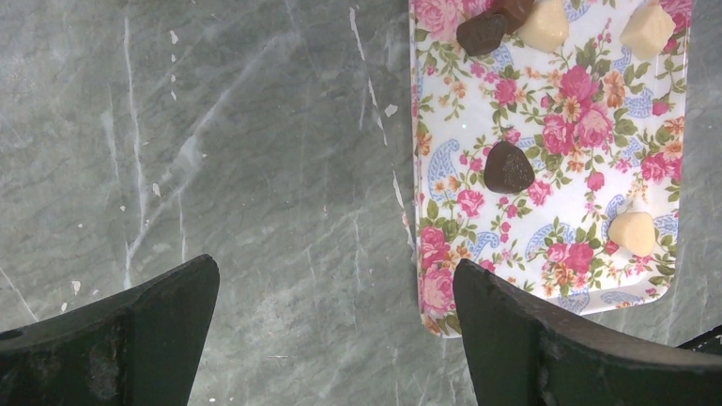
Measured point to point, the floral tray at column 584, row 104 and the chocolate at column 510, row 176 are 8.7 cm apart.
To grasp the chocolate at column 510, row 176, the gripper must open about 2.9 cm.
